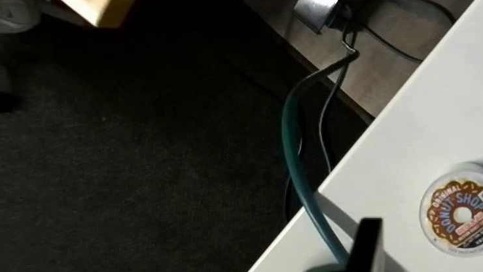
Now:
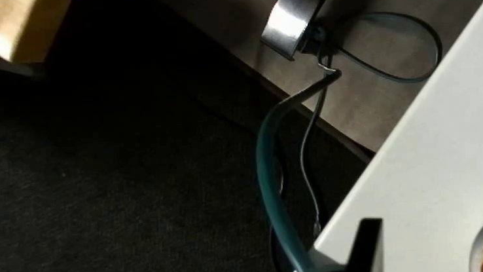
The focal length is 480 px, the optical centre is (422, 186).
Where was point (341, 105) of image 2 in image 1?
[360, 80]
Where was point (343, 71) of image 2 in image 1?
[364, 50]
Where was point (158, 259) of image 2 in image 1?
[182, 204]
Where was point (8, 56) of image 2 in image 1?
[94, 22]
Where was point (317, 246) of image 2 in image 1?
[320, 190]
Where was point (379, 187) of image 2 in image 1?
[367, 152]
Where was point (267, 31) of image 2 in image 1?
[299, 5]
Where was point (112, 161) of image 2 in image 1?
[148, 111]
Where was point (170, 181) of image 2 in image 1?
[199, 135]
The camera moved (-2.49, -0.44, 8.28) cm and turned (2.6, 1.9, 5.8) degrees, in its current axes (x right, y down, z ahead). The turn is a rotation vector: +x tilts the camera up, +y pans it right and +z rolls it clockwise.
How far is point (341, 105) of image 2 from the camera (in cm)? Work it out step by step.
Same point in image 1: (360, 80)
Lens distortion: small
Without the rotation = (360, 80) rotated by (-2.6, -1.9, -5.8) degrees = (335, 110)
Parallax in x = 335 - 341 = -6 px, too small to triangulate
Depth by eye ≈ 107.1 cm
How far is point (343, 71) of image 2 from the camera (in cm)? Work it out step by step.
Same point in image 1: (364, 50)
Lens distortion: small
Without the rotation = (364, 50) rotated by (-2.6, -1.9, -5.8) degrees = (336, 80)
Parallax in y = 80 - 71 = 9 px, too small to triangulate
Depth by eye ≈ 105.3 cm
